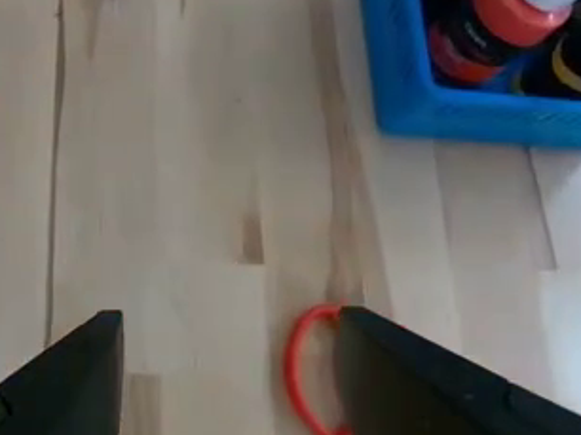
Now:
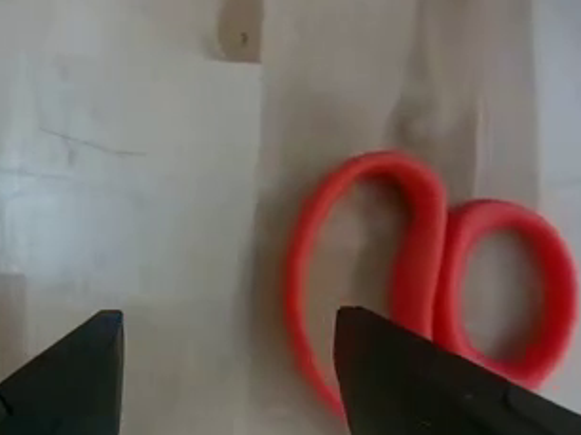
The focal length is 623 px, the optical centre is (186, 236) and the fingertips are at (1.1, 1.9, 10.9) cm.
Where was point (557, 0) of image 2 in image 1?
[390, 233]
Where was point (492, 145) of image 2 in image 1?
[371, 301]
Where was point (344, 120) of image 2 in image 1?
[304, 290]
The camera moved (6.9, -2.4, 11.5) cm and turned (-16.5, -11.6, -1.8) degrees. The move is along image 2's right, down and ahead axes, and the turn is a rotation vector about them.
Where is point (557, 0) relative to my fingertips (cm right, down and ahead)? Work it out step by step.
Same point in image 1: (390, 233)
Lens distortion: small
Corrected for the turn = (390, 233) rotated by (16.5, 11.6, 1.8) degrees = (559, 48)
Parallax in y = 48 − 0 = 48 px
Pixels from centre = 48 − 236 = -188 px
Depth = (focal length × move down − pixels from centre × move ahead) ÷ parallax = (623 × (-2.4) − (-188) × 11.5) ÷ 48 = (-1495.2 − (-2162)) ÷ 48 = 666.8 ÷ 48 = 13.9 cm
Right of the camera = (x − centre x) × depth ÷ focal length = (557 − 186) × 13.9 ÷ 623 = 8.3 cm
Down from the camera = (y − centre y) × depth ÷ focal length = (0 − 236) × 13.9 ÷ 623 = -5.3 cm
Offset = (right, down, depth) − fingertips = (8.3, -5.3, 13.9) − (1.1, 1.9, 10.9) = (7.2, -7.2, 3.0) cm
Between the fingers? no
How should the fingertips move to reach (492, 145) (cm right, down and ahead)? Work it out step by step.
Same point in image 1: (371, 301)
Lens distortion: small, but the parallax is too slight for a reliable depth
Depth by eye ≈ 12.8 cm
Right of the camera = (x − centre x) × depth ÷ focal length = (492 − 186) × 12.8 ÷ 623 = 6.3 cm
Down from the camera = (y − centre y) × depth ÷ focal length = (145 − 236) × 12.8 ÷ 623 = -1.9 cm
Offset = (right, down, depth) − fingertips = (6.3, -1.9, 12.8) − (1.1, 1.9, 10.9) = (5.2, -3.8, 1.9) cm
Between the fingers? no
